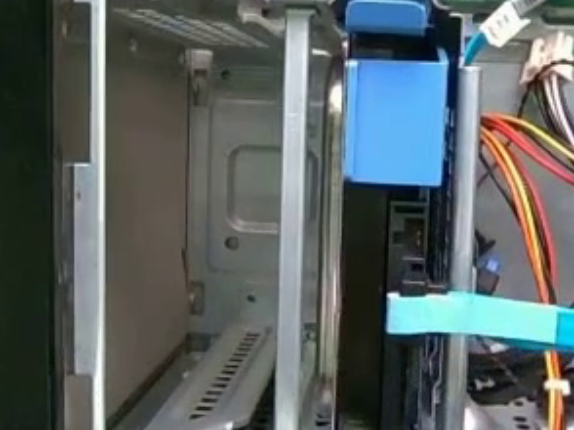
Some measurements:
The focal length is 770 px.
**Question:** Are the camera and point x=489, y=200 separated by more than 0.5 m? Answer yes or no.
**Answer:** No

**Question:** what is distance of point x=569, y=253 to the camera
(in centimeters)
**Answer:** 30.6

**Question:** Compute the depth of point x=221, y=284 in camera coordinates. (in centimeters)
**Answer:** 33.2

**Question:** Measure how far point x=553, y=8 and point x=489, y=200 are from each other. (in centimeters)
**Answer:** 8.1

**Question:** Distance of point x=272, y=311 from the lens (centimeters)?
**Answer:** 32.9

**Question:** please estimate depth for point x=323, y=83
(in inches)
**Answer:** 6.8

